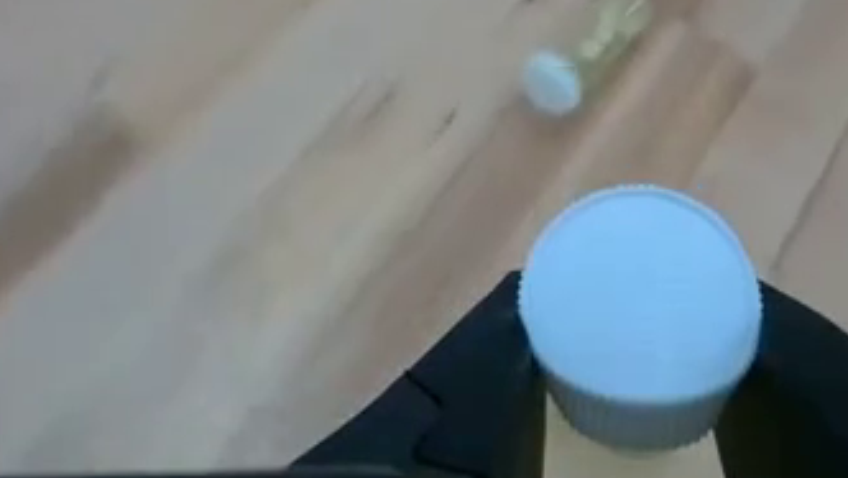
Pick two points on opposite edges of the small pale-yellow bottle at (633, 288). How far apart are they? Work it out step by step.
Real size ≈ 2.9 cm
Edge pixels: (591, 192), (698, 438)
Size in pixels = √((698 − 591)² + (438 − 192)²) = 268 px
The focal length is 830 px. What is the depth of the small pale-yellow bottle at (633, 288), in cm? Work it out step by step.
Depth = focal length × real size / size in pixels = 830 × 2.9 / 268 = 9.0 cm
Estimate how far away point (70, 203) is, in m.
0.300
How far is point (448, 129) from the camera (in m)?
0.334
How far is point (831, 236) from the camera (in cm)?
33.2
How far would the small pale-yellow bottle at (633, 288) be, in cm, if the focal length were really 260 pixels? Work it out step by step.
Depth = focal length × real size / size in pixels = 260 × 2.9 / 268 = 2.8 cm
